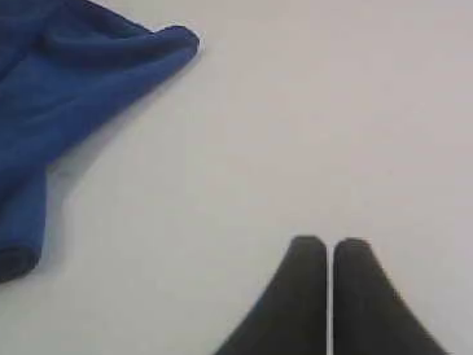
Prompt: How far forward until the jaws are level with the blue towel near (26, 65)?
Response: 31.0 cm.

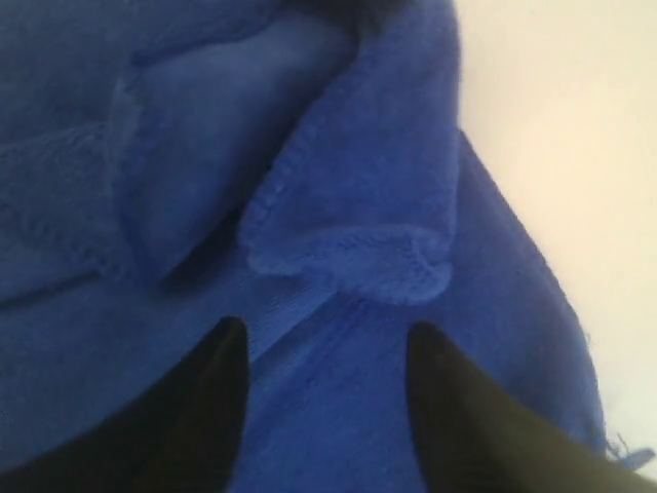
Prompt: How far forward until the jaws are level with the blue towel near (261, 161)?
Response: 5.9 cm.

